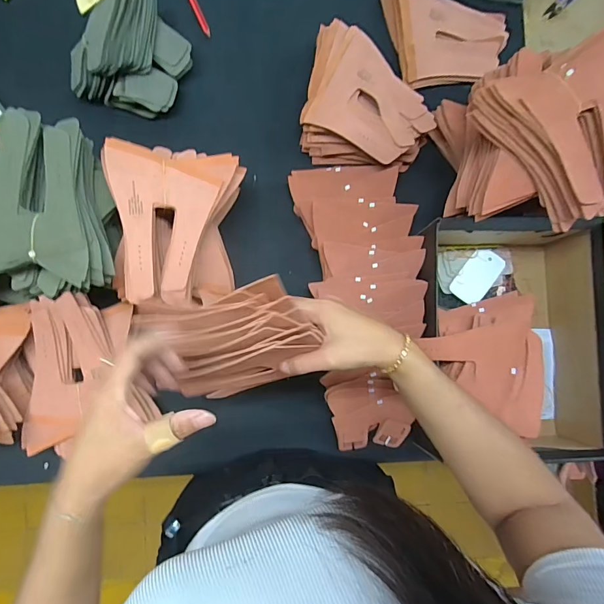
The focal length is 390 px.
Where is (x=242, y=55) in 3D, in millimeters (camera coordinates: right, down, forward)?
(-101, -403, 666)

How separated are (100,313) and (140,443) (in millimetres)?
338

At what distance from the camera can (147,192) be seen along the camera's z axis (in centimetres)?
48.7

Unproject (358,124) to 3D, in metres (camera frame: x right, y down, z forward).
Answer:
(0.081, -0.260, 0.606)

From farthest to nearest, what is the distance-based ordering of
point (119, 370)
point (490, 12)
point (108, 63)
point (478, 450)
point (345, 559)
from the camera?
point (490, 12), point (108, 63), point (478, 450), point (119, 370), point (345, 559)

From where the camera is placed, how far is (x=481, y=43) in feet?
2.25

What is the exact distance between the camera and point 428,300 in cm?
56.7

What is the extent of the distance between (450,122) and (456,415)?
475 mm

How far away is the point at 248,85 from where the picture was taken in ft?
2.16

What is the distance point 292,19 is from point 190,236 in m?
0.44

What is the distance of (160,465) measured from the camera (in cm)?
57.8

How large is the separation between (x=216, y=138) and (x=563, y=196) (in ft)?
1.63

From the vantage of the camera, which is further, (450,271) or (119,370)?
(450,271)

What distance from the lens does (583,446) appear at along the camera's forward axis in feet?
1.99

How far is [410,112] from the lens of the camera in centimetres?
62.0

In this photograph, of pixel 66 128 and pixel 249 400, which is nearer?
pixel 66 128

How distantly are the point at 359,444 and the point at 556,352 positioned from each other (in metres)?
0.35

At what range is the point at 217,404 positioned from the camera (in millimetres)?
619

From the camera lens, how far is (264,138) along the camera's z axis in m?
0.65

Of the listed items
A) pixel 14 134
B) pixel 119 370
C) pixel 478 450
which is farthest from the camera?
pixel 14 134

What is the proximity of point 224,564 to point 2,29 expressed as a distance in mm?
856

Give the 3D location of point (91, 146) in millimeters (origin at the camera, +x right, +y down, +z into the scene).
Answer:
(-287, -209, 519)

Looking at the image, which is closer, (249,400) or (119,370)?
(119,370)
